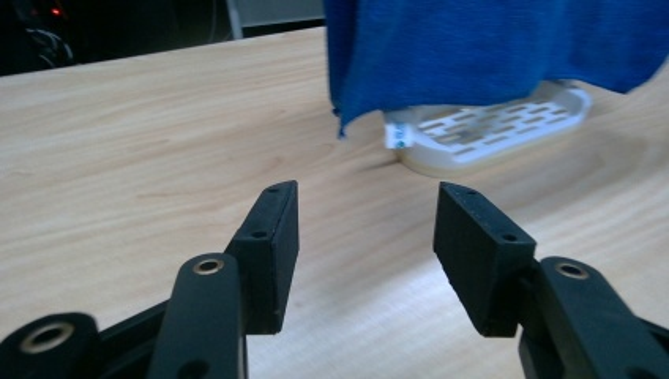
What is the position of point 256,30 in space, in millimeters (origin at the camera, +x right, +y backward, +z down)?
(-384, -1665, -777)

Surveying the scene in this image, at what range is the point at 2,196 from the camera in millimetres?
227

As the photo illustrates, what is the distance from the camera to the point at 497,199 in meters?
0.23

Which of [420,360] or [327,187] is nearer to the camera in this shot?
[420,360]

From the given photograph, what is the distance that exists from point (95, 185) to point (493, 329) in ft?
0.84

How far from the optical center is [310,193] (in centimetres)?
23.1

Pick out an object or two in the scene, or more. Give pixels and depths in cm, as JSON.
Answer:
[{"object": "white tray", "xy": [494, 131], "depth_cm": 26.1}, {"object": "small white tag", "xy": [398, 135], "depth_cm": 22.6}, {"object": "blue cloth", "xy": [480, 51], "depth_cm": 20.3}]

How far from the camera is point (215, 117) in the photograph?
0.29 meters

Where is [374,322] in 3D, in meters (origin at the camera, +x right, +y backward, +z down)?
(0.019, -0.167, 0.065)

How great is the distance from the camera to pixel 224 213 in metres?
0.22

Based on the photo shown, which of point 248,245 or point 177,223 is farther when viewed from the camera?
point 177,223

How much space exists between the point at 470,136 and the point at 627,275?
12.6 centimetres

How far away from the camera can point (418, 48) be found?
0.19 meters

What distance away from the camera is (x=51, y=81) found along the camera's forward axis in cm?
33.9

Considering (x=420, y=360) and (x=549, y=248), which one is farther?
(x=549, y=248)

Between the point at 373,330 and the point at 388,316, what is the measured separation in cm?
1.1

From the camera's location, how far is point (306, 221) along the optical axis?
0.699ft

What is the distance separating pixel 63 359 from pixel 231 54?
0.39 m
